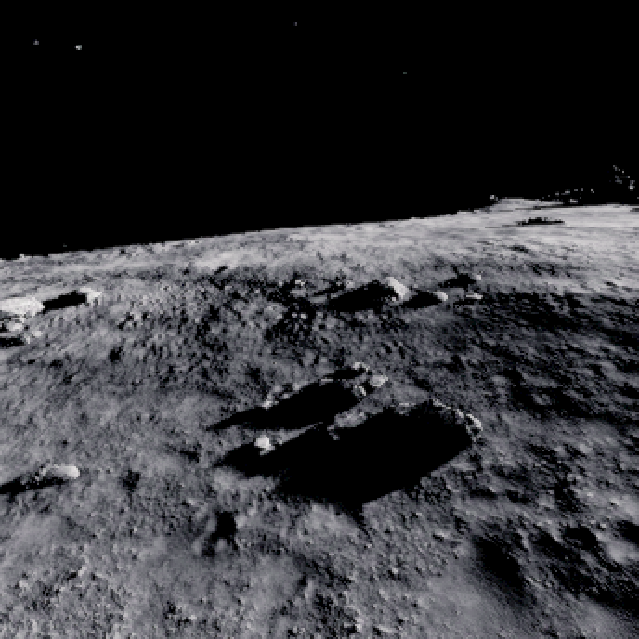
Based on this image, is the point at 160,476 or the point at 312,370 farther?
the point at 312,370

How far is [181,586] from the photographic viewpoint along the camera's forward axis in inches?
335

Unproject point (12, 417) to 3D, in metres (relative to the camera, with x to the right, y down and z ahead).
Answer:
(-6.41, 1.99, 14.06)

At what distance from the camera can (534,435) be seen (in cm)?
1011

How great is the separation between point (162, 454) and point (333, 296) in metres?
9.19

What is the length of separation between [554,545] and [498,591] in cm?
106

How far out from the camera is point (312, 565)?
329 inches

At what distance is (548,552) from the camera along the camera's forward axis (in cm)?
757

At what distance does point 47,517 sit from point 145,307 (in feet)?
35.3

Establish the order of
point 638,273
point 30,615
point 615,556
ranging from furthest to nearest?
point 638,273 > point 30,615 > point 615,556

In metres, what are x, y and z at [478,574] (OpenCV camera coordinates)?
(2.03, 3.17, 7.53)

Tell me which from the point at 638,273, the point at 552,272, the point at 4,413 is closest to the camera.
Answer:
the point at 4,413

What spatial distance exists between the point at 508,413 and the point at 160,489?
6.23 meters

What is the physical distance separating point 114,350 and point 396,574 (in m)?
11.6

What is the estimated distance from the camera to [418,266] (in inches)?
854

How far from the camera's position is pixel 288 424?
12.1 metres

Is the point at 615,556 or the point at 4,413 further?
the point at 4,413

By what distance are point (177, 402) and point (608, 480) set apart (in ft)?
29.4

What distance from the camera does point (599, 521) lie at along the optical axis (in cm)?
786

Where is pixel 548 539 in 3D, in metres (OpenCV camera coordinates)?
(3.07, 2.89, 7.78)

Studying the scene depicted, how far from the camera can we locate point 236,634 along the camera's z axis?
7.56 m

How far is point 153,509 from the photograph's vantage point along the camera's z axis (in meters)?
10.2

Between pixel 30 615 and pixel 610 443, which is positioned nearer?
pixel 30 615
